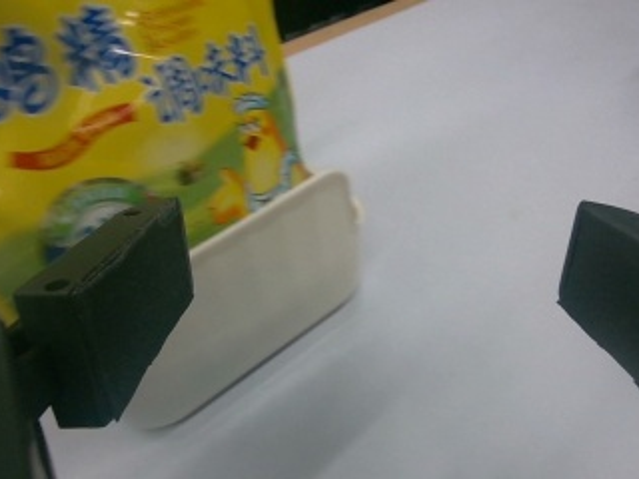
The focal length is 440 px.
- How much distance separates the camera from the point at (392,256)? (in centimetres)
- 24.9 centimetres
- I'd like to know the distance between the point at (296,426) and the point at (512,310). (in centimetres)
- 11.7 centimetres
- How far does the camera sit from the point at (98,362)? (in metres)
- 0.068 metres
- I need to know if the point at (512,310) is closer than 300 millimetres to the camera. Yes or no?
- yes
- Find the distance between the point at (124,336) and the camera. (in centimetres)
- 7.5 centimetres
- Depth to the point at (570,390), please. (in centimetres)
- 17.6 centimetres
